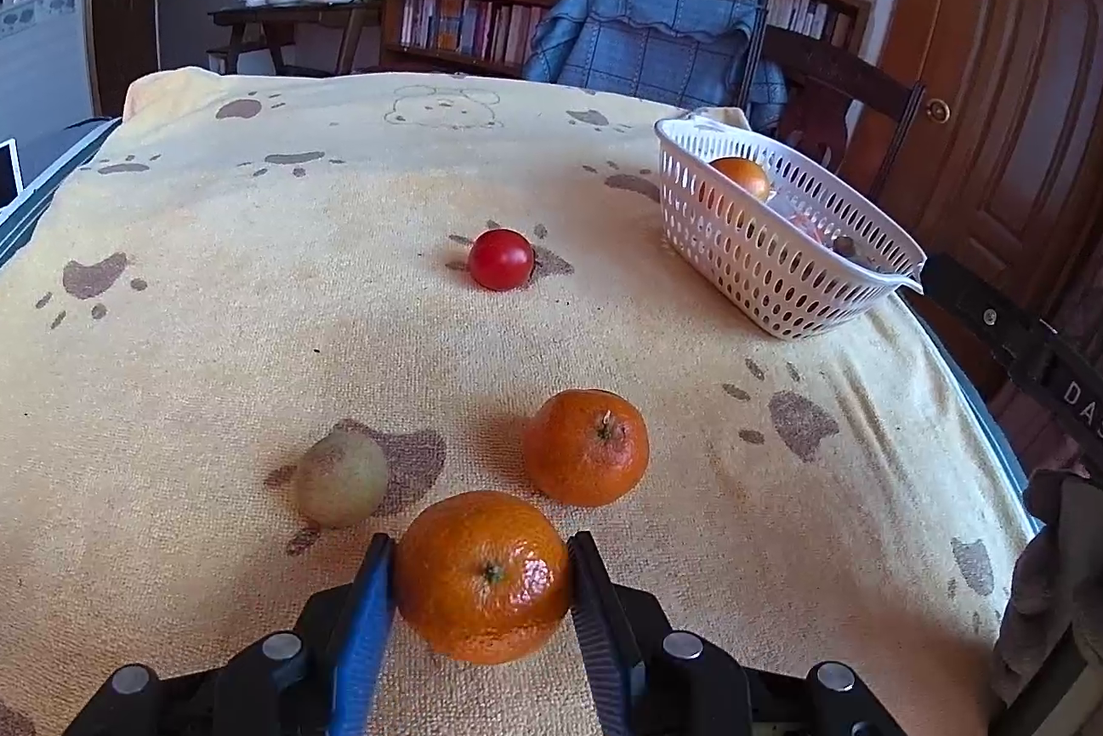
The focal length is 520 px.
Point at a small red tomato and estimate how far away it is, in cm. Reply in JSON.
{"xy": [502, 260], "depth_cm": 23.2}
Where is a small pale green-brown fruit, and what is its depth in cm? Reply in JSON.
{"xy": [343, 477], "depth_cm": 14.3}
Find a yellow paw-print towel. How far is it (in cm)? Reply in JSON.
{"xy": [215, 362], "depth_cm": 19.2}
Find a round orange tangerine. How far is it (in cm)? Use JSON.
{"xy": [483, 575], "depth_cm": 10.2}
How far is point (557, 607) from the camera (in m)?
0.11
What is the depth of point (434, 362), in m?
0.21
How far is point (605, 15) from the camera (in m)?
0.98
